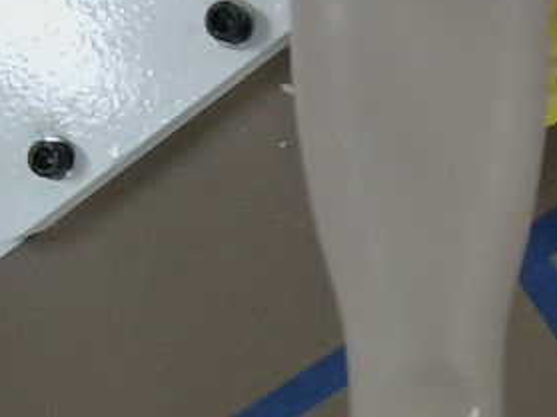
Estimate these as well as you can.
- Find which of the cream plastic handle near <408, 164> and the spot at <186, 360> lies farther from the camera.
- The spot at <186, 360>
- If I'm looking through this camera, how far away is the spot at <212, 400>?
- 10.3 inches
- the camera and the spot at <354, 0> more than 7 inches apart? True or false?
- False
